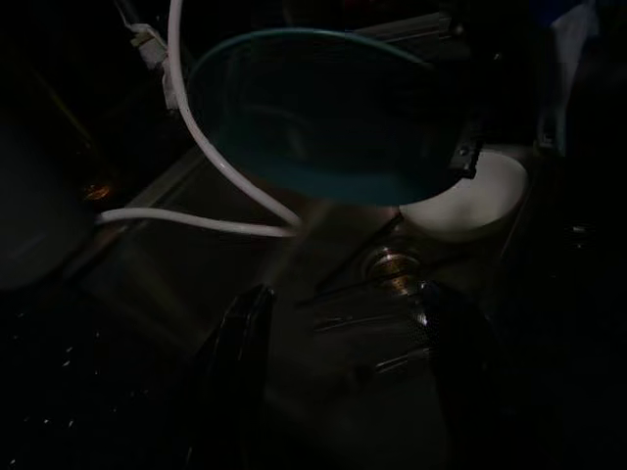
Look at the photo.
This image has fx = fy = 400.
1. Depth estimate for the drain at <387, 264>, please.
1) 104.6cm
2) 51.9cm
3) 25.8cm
2
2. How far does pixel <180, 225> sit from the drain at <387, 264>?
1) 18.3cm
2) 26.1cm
2
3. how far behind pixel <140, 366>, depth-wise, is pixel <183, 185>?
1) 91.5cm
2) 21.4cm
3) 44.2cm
2
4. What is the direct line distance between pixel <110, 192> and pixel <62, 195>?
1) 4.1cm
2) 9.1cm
2
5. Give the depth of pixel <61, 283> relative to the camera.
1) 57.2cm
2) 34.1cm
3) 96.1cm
2
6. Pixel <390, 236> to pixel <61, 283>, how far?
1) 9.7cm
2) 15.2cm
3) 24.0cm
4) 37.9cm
4
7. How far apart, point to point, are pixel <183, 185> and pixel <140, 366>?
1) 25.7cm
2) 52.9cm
1
